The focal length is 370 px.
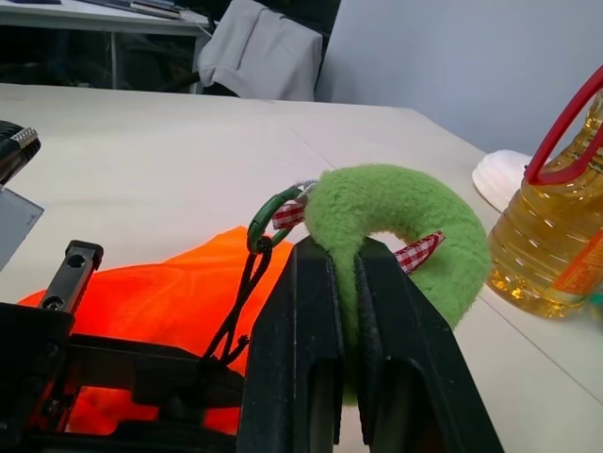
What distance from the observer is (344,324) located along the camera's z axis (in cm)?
7.3

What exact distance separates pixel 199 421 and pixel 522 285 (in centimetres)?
30.3

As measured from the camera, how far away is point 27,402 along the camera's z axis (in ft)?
0.323

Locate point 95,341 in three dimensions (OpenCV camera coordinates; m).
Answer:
(-0.072, 0.041, 0.133)

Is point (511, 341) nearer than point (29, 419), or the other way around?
point (29, 419)

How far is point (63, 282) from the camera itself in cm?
13.8

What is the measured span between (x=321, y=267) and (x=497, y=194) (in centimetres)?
49.7

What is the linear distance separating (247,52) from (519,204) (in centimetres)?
104.2

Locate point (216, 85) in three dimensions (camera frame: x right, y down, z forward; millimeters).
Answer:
(-269, -471, 1242)

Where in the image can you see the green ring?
[401,236]

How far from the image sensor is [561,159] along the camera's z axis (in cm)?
31.1

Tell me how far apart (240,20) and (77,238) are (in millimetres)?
1130

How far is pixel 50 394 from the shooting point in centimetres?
10.9

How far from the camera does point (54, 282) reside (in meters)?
0.137

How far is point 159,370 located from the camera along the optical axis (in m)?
0.133

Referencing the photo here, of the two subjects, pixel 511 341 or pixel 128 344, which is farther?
pixel 511 341

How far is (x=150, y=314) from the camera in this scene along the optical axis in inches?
8.10

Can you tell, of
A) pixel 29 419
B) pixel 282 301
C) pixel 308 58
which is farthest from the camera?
pixel 308 58
